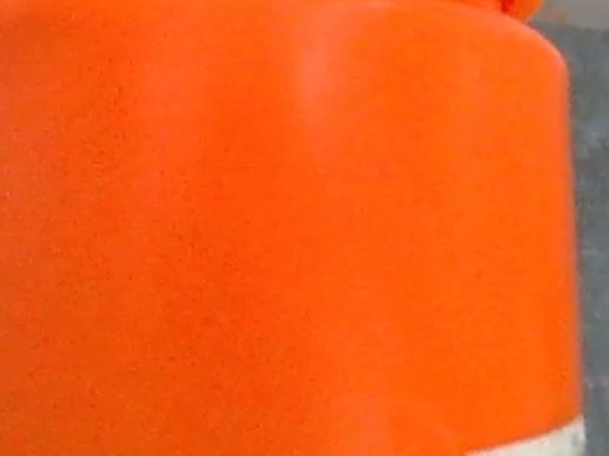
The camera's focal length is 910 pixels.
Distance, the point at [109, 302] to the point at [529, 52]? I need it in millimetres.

roughly 30 millimetres

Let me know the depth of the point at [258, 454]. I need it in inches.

I'd say 1.9 inches.

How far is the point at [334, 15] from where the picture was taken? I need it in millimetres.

49 millimetres.

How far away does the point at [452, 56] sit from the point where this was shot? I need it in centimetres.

The depth is 5.3 centimetres.

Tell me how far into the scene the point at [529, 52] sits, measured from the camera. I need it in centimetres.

Somewhere near 5.8 centimetres.

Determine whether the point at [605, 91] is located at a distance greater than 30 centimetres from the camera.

Yes.

